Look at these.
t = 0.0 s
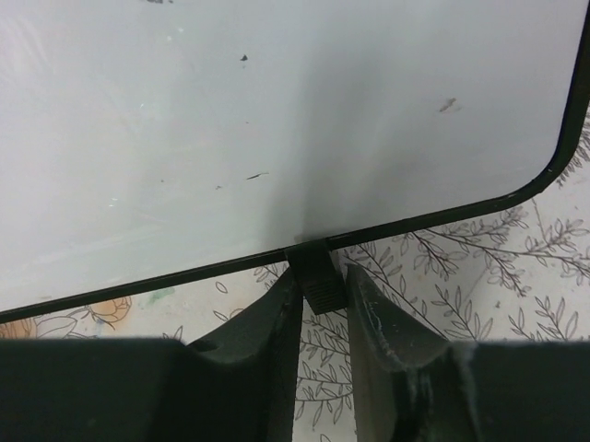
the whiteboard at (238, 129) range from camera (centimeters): 9.5
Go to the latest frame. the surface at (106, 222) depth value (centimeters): 11.9
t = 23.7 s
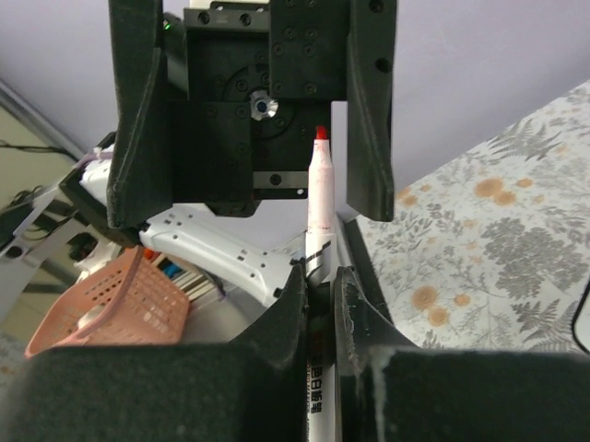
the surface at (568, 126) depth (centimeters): 60.7
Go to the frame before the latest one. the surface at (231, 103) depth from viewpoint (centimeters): 9.0
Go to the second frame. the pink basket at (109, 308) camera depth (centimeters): 72.1
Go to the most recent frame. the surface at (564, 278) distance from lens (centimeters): 45.0
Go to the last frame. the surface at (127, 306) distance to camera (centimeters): 75.8
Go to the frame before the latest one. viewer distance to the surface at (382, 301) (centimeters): 10.4
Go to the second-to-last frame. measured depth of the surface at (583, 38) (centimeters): 8.3
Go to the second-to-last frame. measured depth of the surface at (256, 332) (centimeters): 8.5
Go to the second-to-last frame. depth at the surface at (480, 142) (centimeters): 10.1
